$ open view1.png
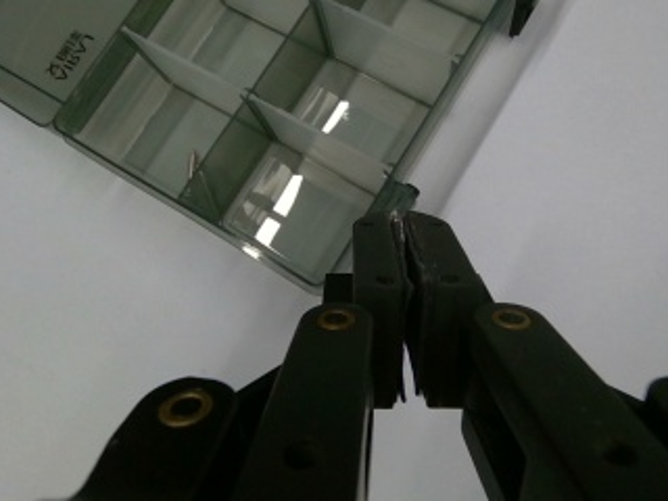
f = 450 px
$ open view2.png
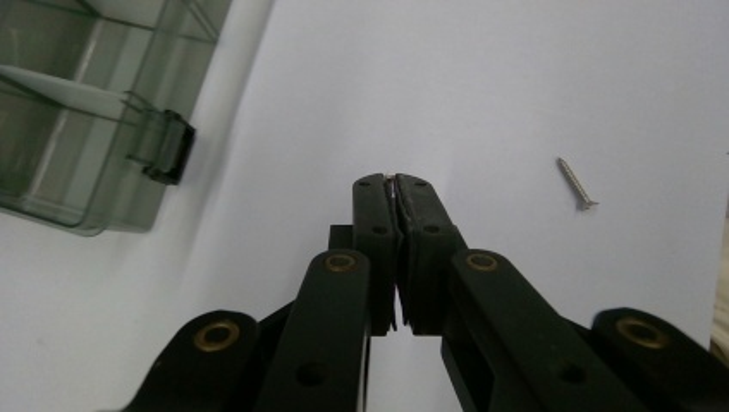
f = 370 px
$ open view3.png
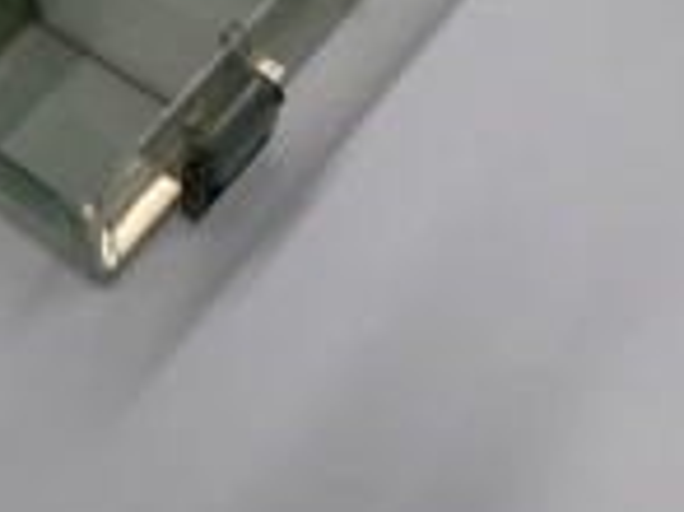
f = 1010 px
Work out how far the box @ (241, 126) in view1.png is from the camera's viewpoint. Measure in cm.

18.3 cm

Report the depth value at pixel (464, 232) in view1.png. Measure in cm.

19.1 cm

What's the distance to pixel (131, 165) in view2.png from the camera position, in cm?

13.7 cm

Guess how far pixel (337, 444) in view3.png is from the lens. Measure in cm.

20.7 cm

